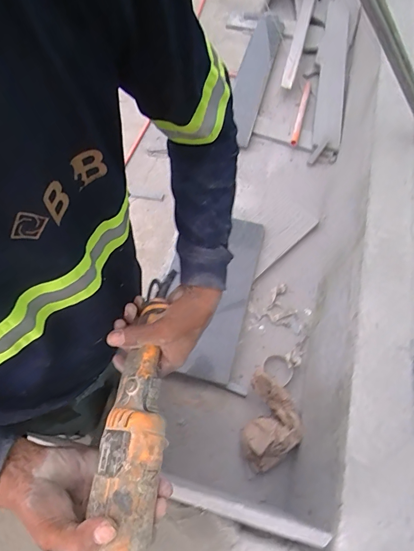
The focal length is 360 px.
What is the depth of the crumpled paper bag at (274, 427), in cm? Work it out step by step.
Edge pixels: (273, 379), (255, 472)
True size ≈ 22.2 cm
Apparent size = √((273 - 255)² + (472 - 379)²) = 95 px
Distance = focal length · true size / apparent size = 360 · 22.2 / 95 = 84.1 cm
